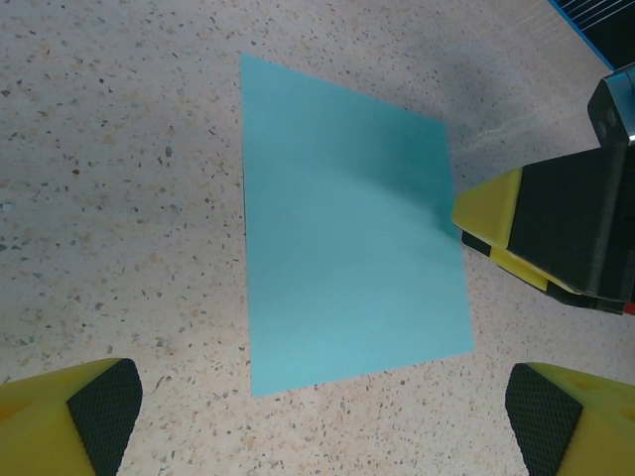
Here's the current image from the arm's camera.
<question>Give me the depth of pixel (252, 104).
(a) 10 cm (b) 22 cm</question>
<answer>(b) 22 cm</answer>
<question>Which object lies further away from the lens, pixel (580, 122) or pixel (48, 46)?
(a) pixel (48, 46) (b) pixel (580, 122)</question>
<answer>(b) pixel (580, 122)</answer>
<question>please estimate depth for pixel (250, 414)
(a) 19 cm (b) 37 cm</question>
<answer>(a) 19 cm</answer>
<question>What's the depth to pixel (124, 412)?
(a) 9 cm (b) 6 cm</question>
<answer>(a) 9 cm</answer>
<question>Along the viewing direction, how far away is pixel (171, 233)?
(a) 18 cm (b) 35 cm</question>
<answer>(a) 18 cm</answer>
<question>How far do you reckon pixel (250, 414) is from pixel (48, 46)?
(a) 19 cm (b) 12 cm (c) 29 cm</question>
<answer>(a) 19 cm</answer>
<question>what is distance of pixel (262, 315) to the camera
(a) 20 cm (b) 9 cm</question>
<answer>(a) 20 cm</answer>
